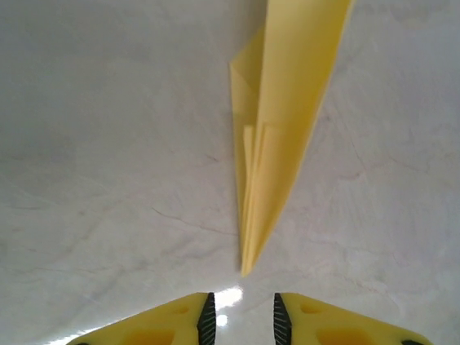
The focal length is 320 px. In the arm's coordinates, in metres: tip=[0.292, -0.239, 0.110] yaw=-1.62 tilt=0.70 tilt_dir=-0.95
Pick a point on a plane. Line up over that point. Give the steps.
Plane: pixel (283, 113)
Going straight down, the gripper lands at: (147, 247)
Gap right in the picture ≈ 0.088 m
Gap up in the picture ≈ 0.077 m
Picture right, in the arm's axes = (cos(yaw), sin(yaw)) = (cos(-1.62), sin(-1.62)) = (-0.049, -0.999)
Picture up, in the arm's axes = (-sin(yaw), cos(yaw)) = (0.999, -0.049)
Move = gap right × picture right + gap up × picture up = 0.088 × (-0.049, -0.999) + 0.077 × (0.999, -0.049) = (0.073, -0.092) m
Goal = tip + move = (0.292, -0.239) + (0.073, -0.092) = (0.365, -0.331) m
Distance to move = √(0.073² + (-0.092)²) = 0.117 m
Lined up before moving (within 0.02 m)? 0.117 ≥ 0.02, so no
